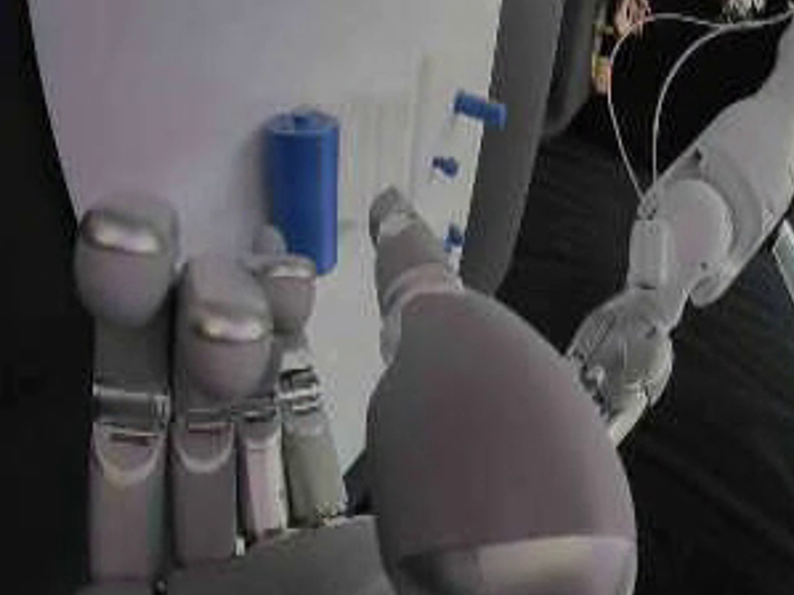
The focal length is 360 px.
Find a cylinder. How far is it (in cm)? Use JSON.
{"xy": [301, 171], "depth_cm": 14.6}
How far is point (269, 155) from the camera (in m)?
0.16
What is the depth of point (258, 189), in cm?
16.5
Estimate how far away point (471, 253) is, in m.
0.51
